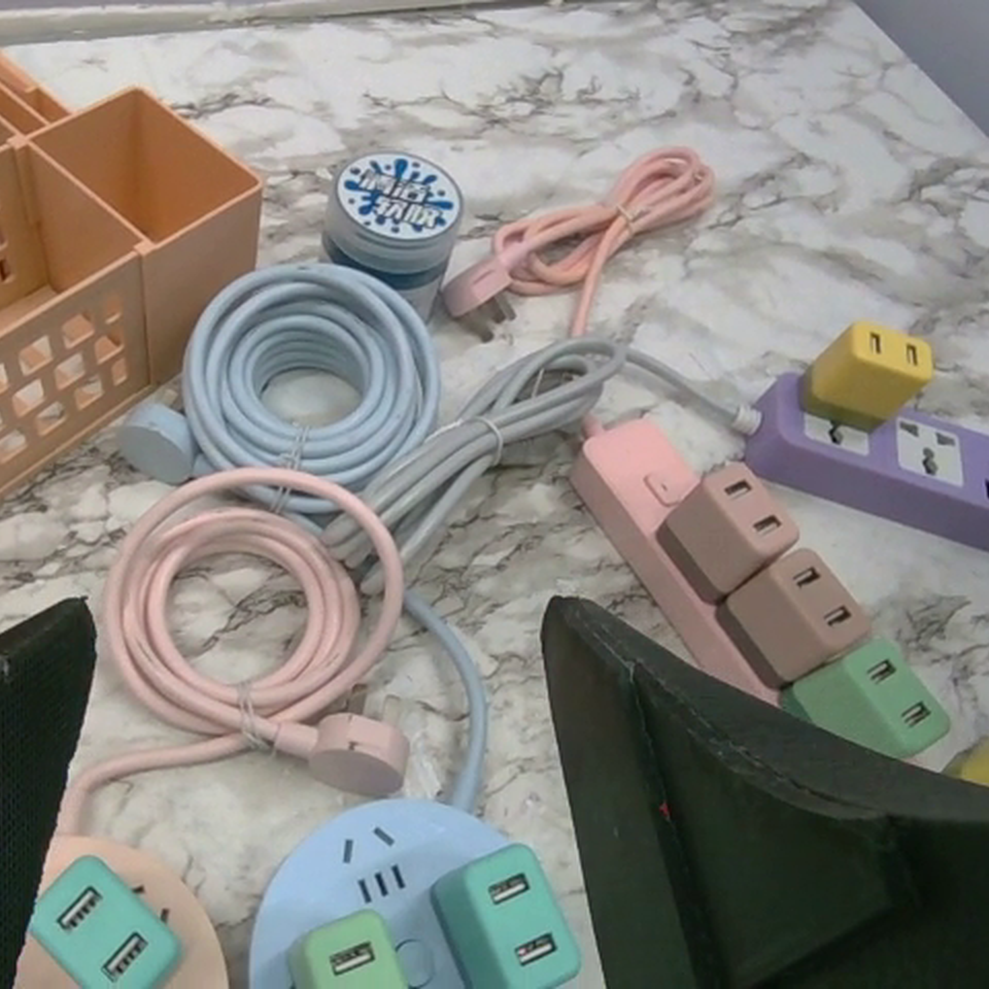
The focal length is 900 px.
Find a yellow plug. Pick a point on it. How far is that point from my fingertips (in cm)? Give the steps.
Where the fingertips would meet: pixel (318, 617), depth ≈ 14.9 cm
Yellow plug: pixel (866, 376), depth ≈ 41.4 cm
Ahead = object depth − fingertip depth = 41.4 − 14.9 = 26.5 cm
Right of the fingertips ≈ 24.2 cm
Down from the fingertips ≈ -7.9 cm
Total distance = √(ahead² + right² + down²) = √(26.5² + 24.2² + (-7.9)²) = 36.7 cm
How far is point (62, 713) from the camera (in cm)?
13.2
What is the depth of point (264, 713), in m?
0.342
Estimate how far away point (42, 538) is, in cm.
37.9
